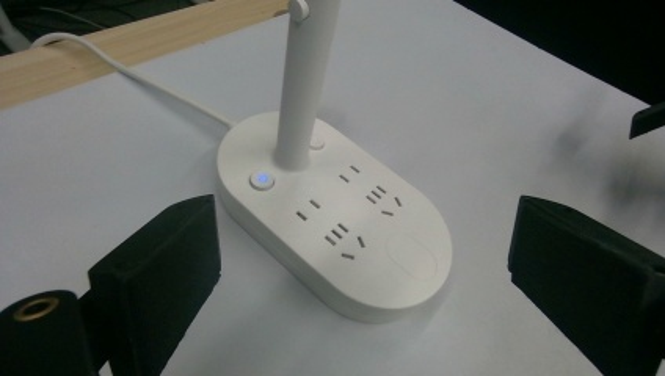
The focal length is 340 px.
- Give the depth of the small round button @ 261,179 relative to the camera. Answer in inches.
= 8.7
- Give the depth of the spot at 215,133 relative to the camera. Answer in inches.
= 11.0
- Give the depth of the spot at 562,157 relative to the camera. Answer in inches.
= 14.1
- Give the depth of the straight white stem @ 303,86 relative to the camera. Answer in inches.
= 7.0
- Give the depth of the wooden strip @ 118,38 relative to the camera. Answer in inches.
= 14.1
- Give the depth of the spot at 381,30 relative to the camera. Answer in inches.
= 17.1
